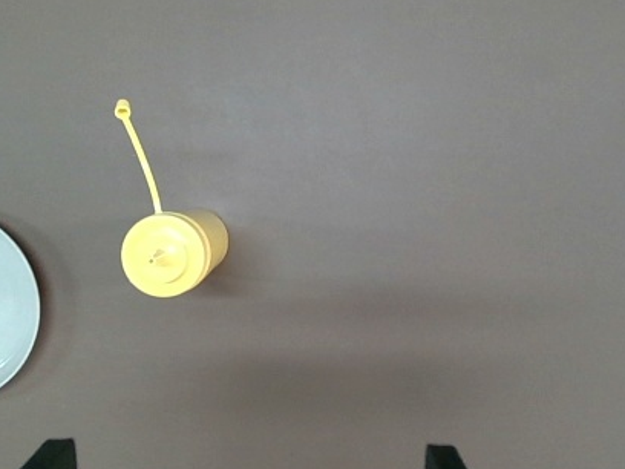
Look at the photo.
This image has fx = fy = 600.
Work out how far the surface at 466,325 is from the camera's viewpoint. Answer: 23.7 inches.
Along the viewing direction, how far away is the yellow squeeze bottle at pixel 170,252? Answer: 16.5 inches.
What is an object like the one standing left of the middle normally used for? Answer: It is a squeeze bottle, normally used to hold and dispense sauces or other liquids.
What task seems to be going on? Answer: The gripper may be about to pick up something on the surface, but it isn't holding anything in view, so the exact task isn't clear.
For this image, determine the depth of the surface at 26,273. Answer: 22.7 inches.
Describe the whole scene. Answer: A yellow squeeze bottle with a strap and cap sticking out from its top stands on a plain grey surface. Part of a pale, round-edged object, possibly a plate, shows at the left edge. Two dark gripper tips are visible along the bottom, and the rest of the surface is empty apart from soft shadows.
